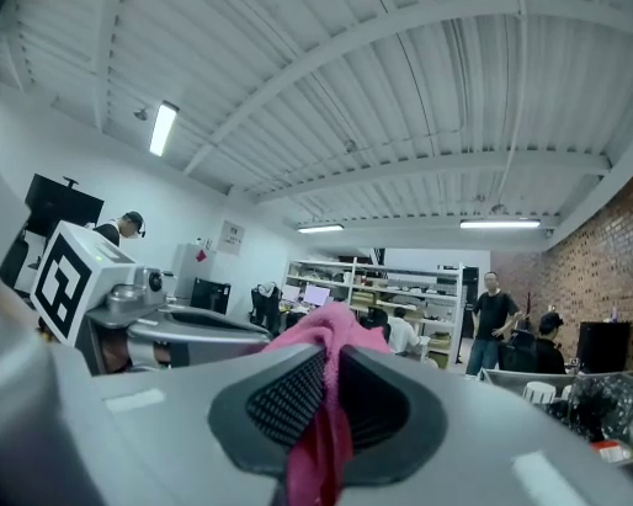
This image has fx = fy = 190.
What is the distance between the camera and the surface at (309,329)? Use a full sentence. The distance between the lens and the surface at (309,329) is 122 mm.
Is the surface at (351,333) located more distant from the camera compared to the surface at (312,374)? Yes.
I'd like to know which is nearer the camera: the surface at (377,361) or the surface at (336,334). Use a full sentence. In the comparison between the surface at (377,361) and the surface at (336,334), the closer to the camera is the surface at (377,361).
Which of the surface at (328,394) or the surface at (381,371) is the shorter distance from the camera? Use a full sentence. Of the surface at (328,394) and the surface at (381,371), the shallower in depth is the surface at (381,371).
